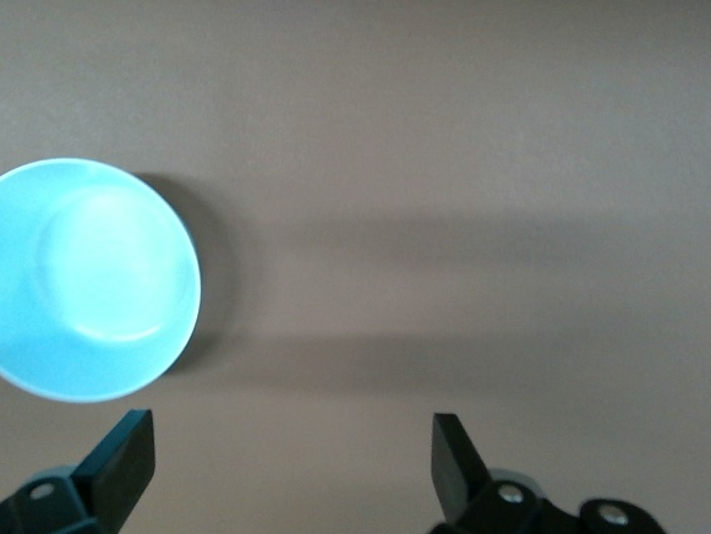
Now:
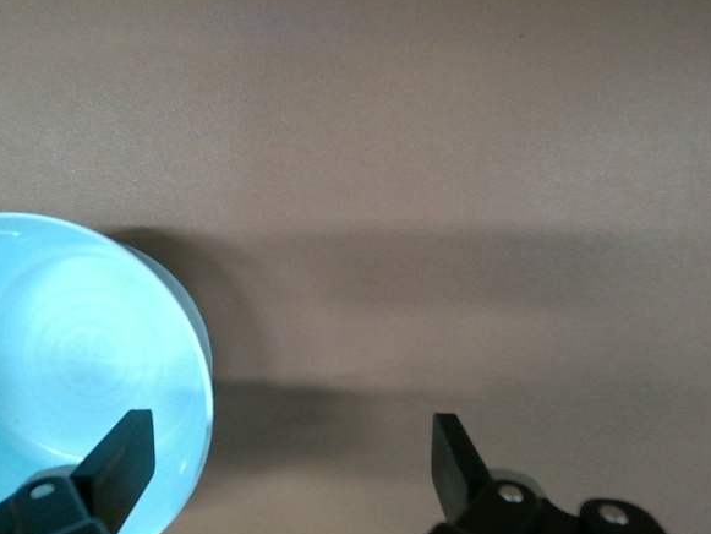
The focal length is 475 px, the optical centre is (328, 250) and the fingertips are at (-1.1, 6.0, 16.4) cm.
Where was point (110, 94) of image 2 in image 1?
[120, 78]
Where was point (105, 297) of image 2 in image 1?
[123, 222]
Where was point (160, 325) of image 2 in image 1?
[163, 242]
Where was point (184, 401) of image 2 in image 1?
[181, 291]
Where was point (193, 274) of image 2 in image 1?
[186, 207]
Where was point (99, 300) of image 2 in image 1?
[119, 225]
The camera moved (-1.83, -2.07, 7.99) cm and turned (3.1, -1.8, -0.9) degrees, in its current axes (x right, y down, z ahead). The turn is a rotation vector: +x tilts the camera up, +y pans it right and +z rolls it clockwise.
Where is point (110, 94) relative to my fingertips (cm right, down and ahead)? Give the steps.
Match in image 1: (120, 78)
Lens distortion: small
Corrected for the turn = (120, 78) rotated by (-3.1, 1.8, 0.9) degrees = (143, 106)
Shift in x = 143 − 110 = 33 px
Pixels from centre = 143 − 328 = -185 px
Depth = (focal length × move right − pixels from centre × move ahead) / shift = (475 × (-1.83) − (-185) × 7.99) / 33 = (-869.25 − (-1478.15)) / 33 = 608.9 / 33 = 18.5 cm
Right of the camera = (x − centre x) × depth / focal length = (110 − 328) × 18.5 / 475 = -8.5 cm
Down from the camera = (y − centre y) × depth / focal length = (94 − 250) × 18.5 / 475 = -6.1 cm
From the fingertips = (right, down, depth) − fingertips = (-8.5, -6.1, 18.5) − (-1.1, 6.0, 16.4) = (-7.4, -12.1, 2.1) cm
Between the fingers? no
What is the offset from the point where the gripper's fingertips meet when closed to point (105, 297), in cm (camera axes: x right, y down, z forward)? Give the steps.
Match in image 1: (123, 222)
Lens distortion: small
Corrected for the turn = (123, 222) rotated by (-3.1, 1.8, 0.9) degrees = (141, 245)
Shift in y = 245 − 297 = -52 px
Pixels from centre = 245 − 250 = -5 px
Depth = (focal length × move down − pixels from centre × move ahead) / shift = (475 × (-2.07) − (-5) × 7.99) / (-52) = (-983.25 − (-39.95)) / (-52) = -943.3 / (-52) = 18.1 cm
Right of the camera = (x − centre x) × depth / focal length = (105 − 328) × 18.1 / 475 = -8.5 cm
Down from the camera = (y − centre y) × depth / focal length = (297 − 250) × 18.1 / 475 = 1.8 cm
From the fingertips = (right, down, depth) − fingertips = (-8.5, 1.8, 18.1) − (-1.1, 6.0, 16.4) = (-7.4, -4.2, 1.7) cm
Between the fingers? no
